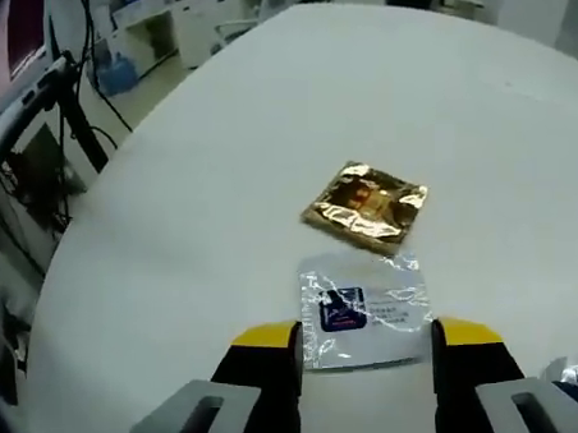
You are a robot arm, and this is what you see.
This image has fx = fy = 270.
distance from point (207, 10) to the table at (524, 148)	247.9 cm
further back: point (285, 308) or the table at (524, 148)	the table at (524, 148)
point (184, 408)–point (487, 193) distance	21.3 cm
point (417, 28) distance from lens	42.7 cm
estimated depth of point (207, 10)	174.1 cm
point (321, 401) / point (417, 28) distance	63.4 cm
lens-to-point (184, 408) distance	5.7 cm
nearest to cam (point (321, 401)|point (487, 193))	point (321, 401)
